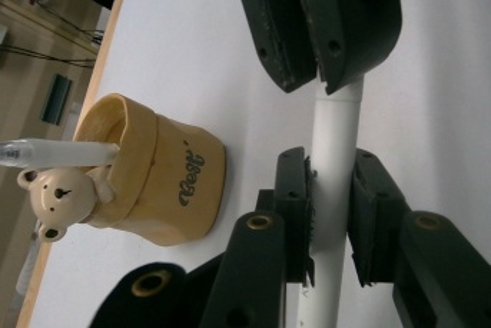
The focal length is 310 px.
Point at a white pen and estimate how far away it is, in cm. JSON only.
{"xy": [33, 152], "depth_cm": 11.4}
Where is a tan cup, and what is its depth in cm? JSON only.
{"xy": [166, 174], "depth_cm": 17.8}
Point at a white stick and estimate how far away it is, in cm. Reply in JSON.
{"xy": [337, 106], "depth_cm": 7.5}
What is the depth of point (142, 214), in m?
0.171
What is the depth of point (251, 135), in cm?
22.0
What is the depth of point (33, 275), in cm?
39.5
